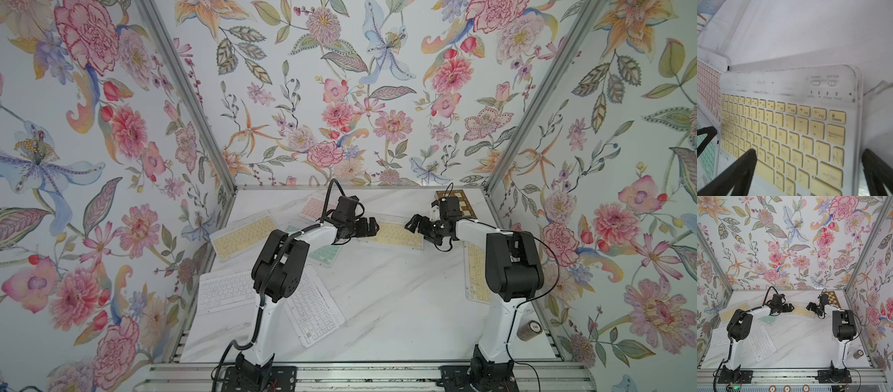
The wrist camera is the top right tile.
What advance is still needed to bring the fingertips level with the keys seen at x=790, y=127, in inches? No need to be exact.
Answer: Approx. 1 in
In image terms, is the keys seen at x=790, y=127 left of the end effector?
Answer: Yes
